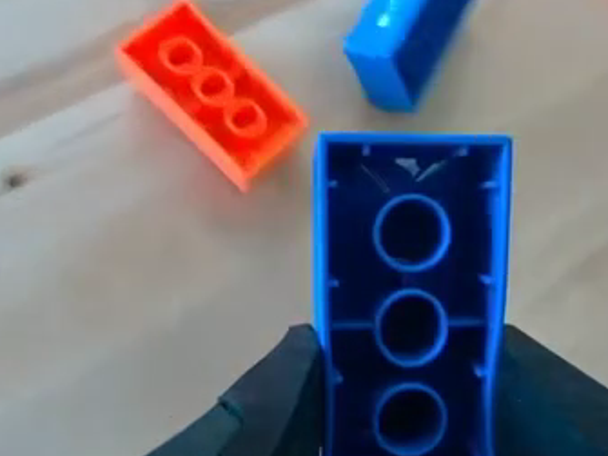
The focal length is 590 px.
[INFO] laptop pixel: not in the image
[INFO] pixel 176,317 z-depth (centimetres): 21.3
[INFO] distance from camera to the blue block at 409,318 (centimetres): 10.3
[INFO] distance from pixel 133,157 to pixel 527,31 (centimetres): 17.6
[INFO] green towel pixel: not in view
